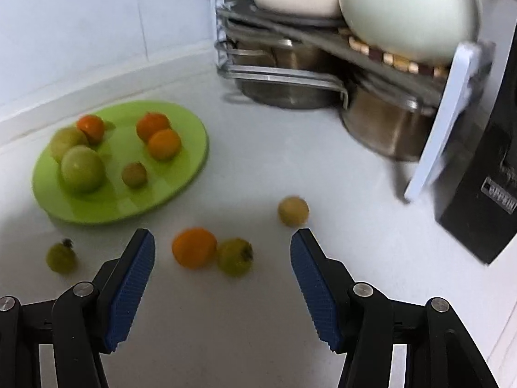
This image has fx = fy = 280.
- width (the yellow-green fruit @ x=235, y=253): 2.7 centimeters
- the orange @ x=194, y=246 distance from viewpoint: 21.0 centimeters
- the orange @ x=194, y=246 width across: 3.5 centimeters
